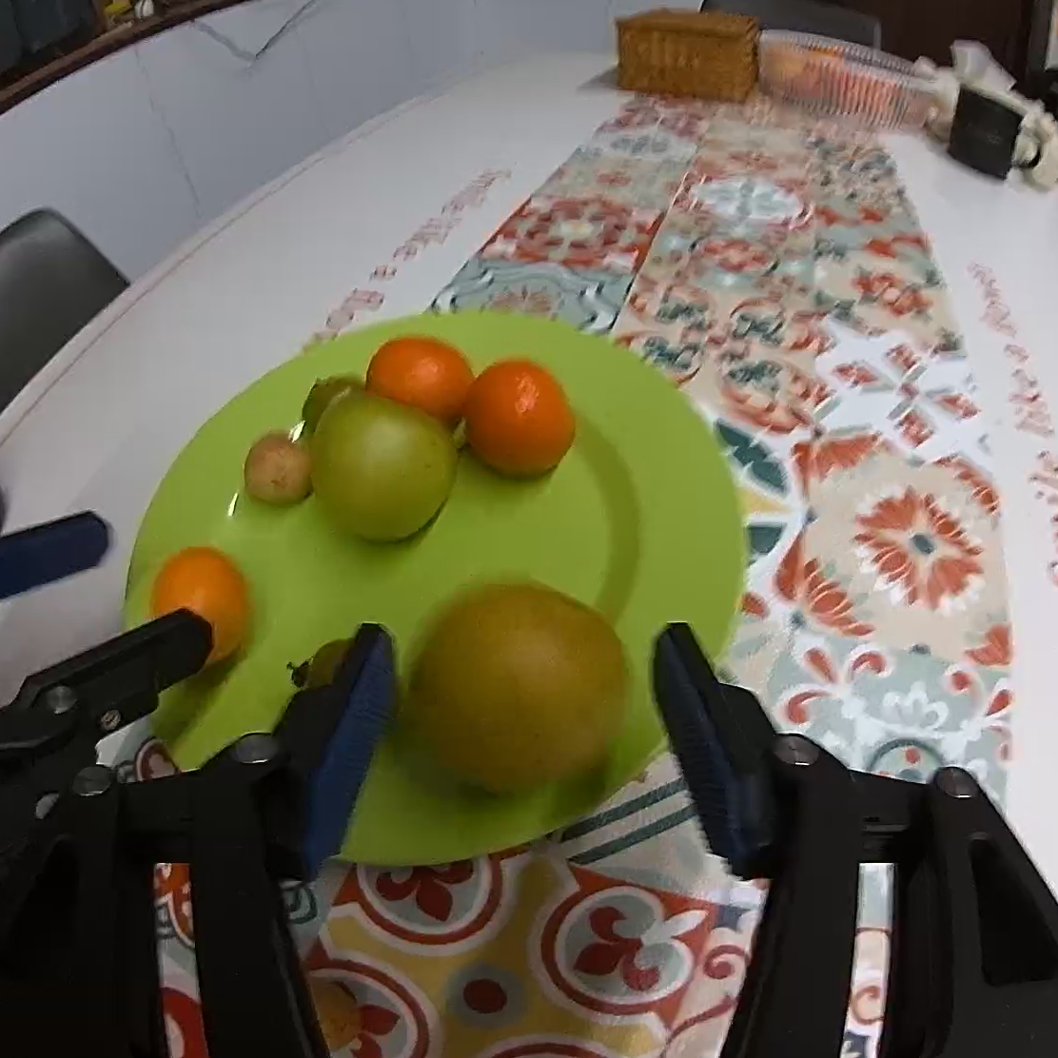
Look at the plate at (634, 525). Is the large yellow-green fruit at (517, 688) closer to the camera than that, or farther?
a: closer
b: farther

a: closer

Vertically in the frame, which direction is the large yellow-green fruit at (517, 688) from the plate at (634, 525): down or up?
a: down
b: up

a: down

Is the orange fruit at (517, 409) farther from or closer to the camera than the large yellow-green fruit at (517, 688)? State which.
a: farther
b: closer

a: farther

